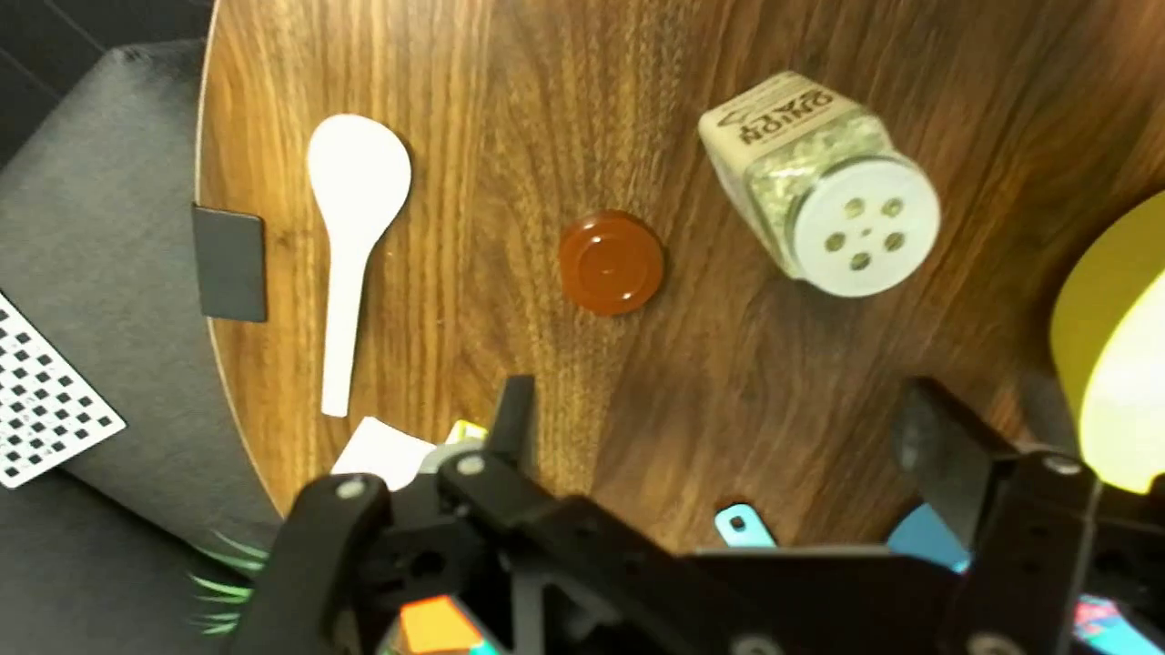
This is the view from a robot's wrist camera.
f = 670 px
Operator: Need depth of the white spoon located at 356,199 from the camera.
Robot: 26.6 cm
Operator: What's the range from the camera to the spice bottle located at 774,150?
Robot: 20.1 cm
Operator: i need the depth for the reddish-brown lid located at 612,264
Robot: 28.1 cm
Operator: how wide would u say the reddish-brown lid located at 612,264 is
Robot: 4.4 cm
Operator: From the spice bottle located at 774,150, how far is the white spoon located at 356,199?
Robot: 16.2 cm
